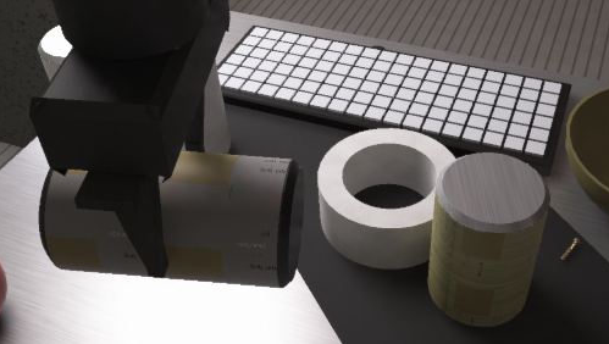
- What's the length of the vector from the keyboard @ column 396, row 94 to the can @ column 486, row 237 in centimeters?
- approximately 28.1 centimetres
- How far does the camera sit from the spot at column 331, row 189 in centimeters?
- approximately 54.2 centimetres
- Report the depth value at the keyboard @ column 396, row 94. In centimeters, please.
- approximately 68.2 centimetres
- Tell me how far into the scene the can @ column 486, row 237 sits, measured from the camera. In centimeters, please.
- approximately 42.8 centimetres
- Depth of the spot at column 366, row 329 from the viewer in centimeters?
- approximately 50.4 centimetres
